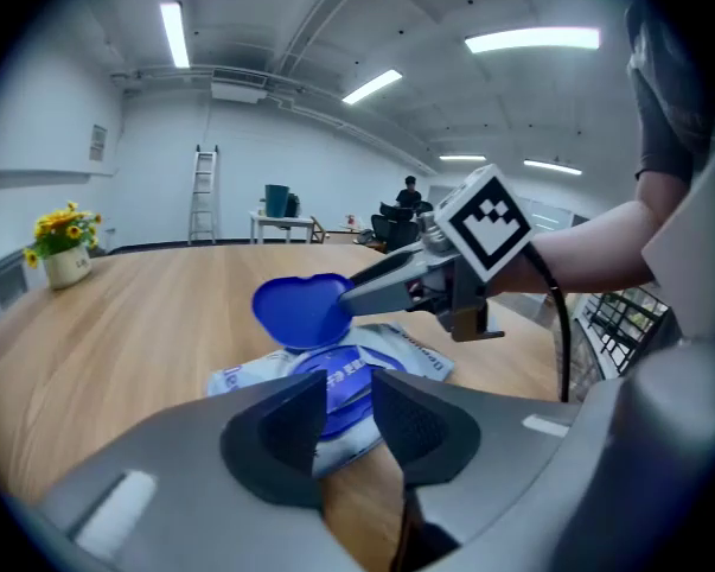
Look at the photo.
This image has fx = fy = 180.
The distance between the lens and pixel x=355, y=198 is 4.2 meters.
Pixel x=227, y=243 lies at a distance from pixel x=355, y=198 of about 3.1 meters.
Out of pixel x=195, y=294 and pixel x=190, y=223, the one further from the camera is pixel x=190, y=223.
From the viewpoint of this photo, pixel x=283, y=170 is 3.0 meters away.
